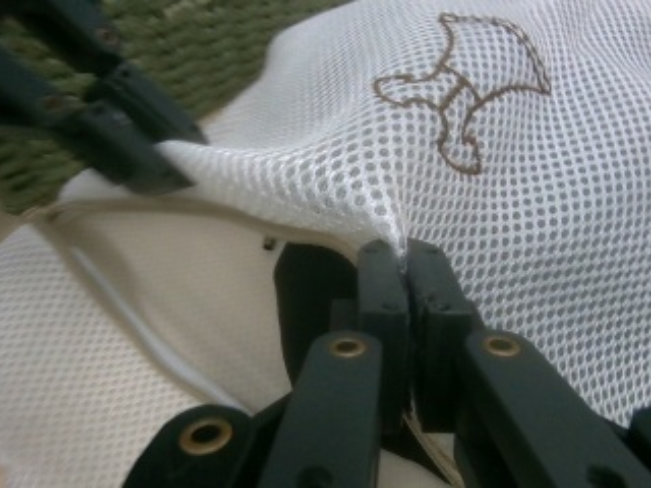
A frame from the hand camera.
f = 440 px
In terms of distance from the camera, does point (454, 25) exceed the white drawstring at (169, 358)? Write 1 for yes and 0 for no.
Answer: 0
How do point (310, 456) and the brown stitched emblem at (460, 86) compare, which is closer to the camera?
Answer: Point (310, 456).
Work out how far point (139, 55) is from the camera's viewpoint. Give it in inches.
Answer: 9.8 in.
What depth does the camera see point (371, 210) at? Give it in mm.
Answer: 107 mm.
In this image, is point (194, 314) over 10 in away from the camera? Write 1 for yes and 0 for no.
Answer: 0
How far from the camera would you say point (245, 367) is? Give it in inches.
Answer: 8.0 in.
